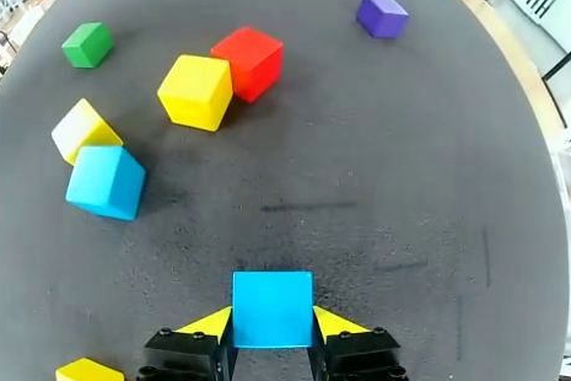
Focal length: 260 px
Jaw opening for the blue cube at <271, 305>? Roughly is fine. Spell it out. -> Three centimetres
